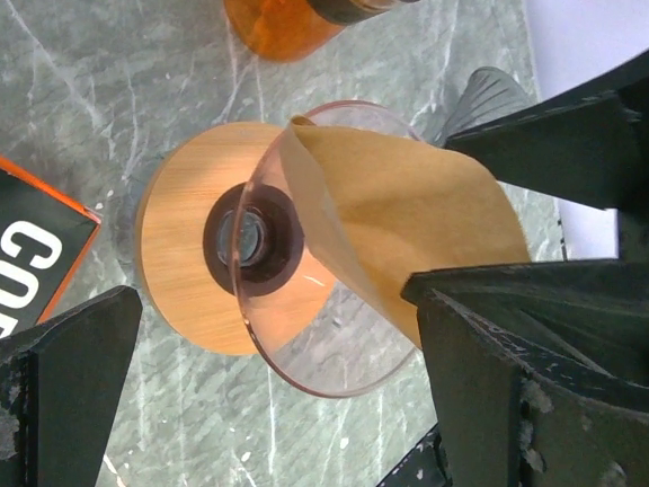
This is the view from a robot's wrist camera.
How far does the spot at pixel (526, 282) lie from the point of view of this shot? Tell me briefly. The z-distance from the camera to the spot at pixel (526, 282) is 0.144m.
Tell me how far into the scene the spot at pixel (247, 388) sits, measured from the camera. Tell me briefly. The spot at pixel (247, 388) lies at roughly 0.382m from the camera.
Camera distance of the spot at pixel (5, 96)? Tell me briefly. Measured from the camera, the spot at pixel (5, 96) is 0.261m away.
